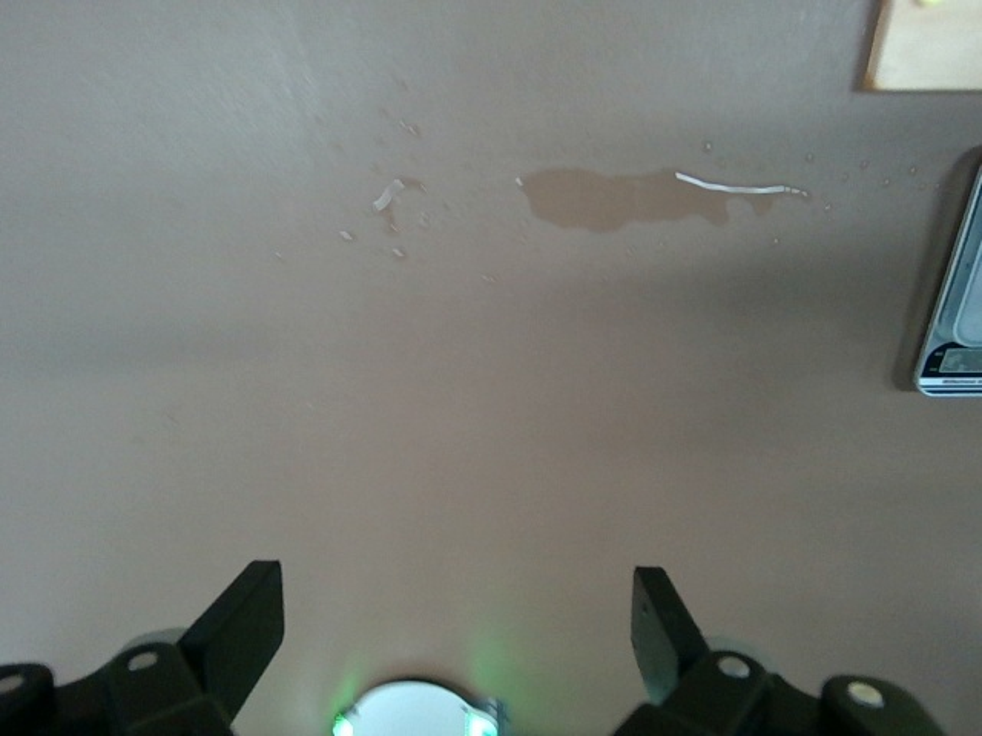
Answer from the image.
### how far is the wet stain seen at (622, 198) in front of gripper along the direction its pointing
31.1 centimetres

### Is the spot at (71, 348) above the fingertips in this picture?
Yes

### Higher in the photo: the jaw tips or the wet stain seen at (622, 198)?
The wet stain seen at (622, 198)

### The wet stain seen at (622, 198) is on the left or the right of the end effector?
Right

